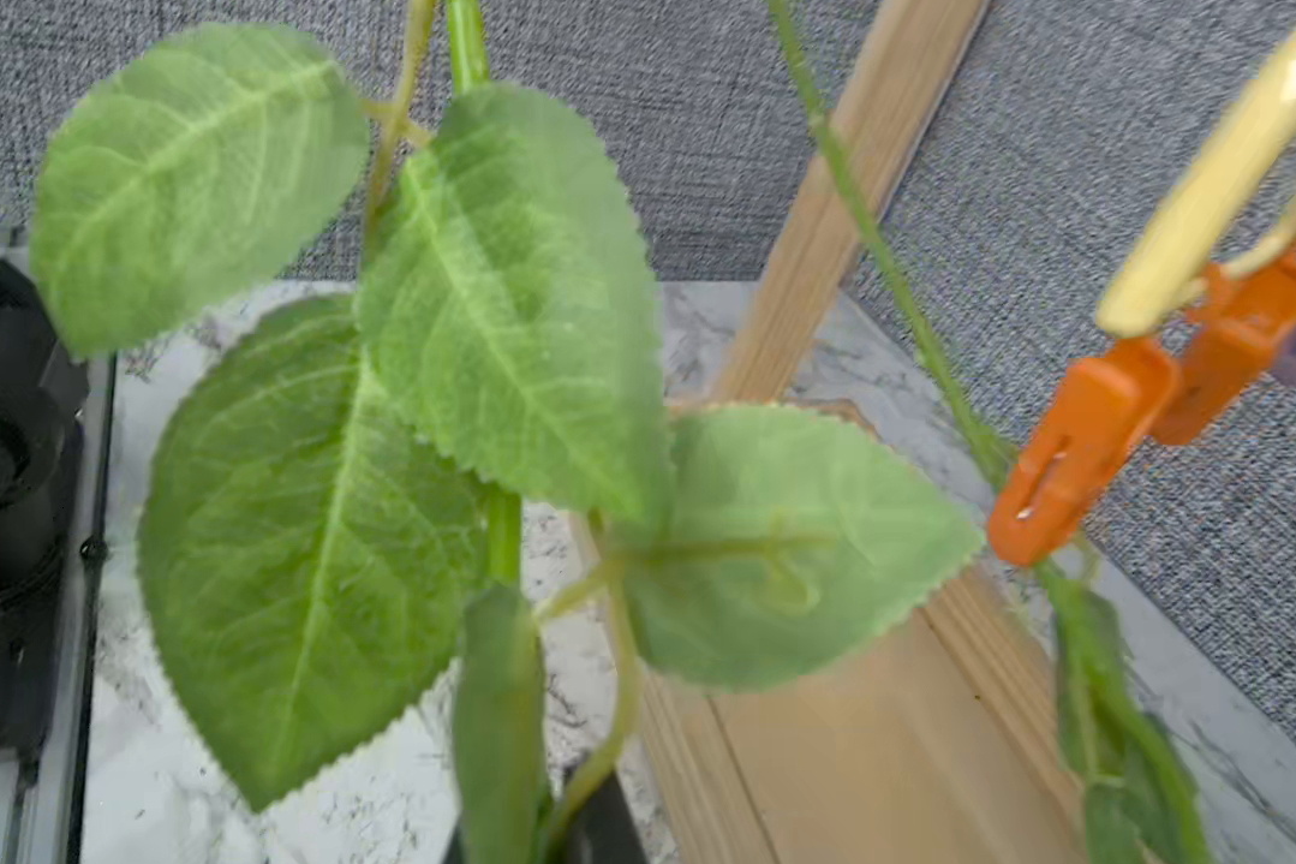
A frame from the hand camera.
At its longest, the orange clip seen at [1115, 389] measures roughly 0.061 m.
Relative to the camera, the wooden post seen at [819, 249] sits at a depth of 0.481 m.
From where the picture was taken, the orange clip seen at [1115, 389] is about 0.177 m away.
